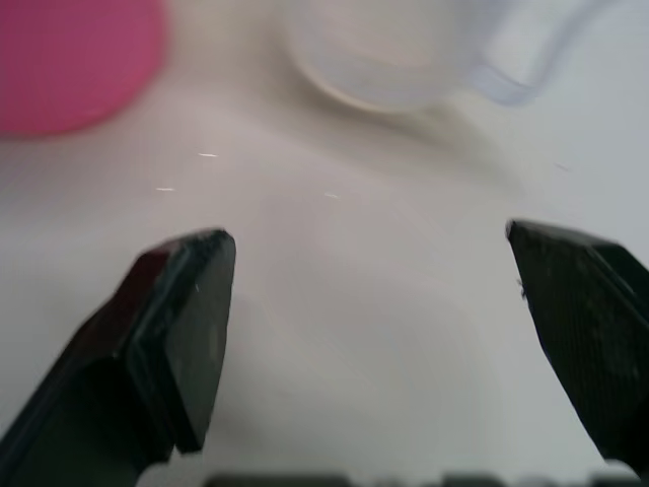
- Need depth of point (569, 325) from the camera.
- approximately 7.3 centimeters
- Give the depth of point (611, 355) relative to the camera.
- approximately 6.3 centimeters
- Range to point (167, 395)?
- approximately 6.2 centimeters
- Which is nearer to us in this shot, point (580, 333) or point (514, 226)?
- point (580, 333)
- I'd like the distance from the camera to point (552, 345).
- approximately 8.0 centimeters
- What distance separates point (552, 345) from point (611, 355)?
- approximately 1.7 centimeters
